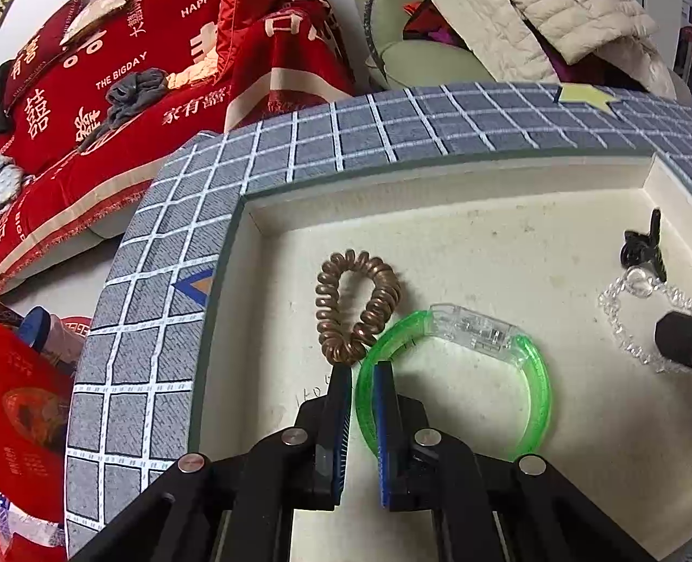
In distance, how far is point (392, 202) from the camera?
191 mm

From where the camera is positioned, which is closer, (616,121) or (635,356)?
(635,356)

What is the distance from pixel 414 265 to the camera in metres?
0.17

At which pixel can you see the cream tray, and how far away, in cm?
(446,186), 18.3 cm

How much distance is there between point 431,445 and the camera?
0.242ft

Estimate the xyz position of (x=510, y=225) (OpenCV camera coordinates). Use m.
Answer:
(0.094, -0.032, 0.174)

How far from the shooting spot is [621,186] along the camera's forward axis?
6.84 inches

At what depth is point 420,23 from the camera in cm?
67.6

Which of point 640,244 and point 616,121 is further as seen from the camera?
point 616,121

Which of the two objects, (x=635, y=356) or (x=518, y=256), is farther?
(x=518, y=256)

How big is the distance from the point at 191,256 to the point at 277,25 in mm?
688

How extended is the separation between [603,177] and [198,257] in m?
0.28

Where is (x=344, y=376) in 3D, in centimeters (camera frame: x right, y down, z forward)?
(-0.1, 3.3, 11.3)

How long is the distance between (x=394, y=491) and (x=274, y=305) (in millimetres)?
123

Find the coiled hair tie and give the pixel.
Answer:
(355, 305)

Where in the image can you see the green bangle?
(533, 387)

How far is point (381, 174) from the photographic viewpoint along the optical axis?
0.18 m

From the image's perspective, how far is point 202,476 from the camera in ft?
0.21

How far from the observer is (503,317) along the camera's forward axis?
0.14 metres

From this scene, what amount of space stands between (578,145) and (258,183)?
0.892 feet
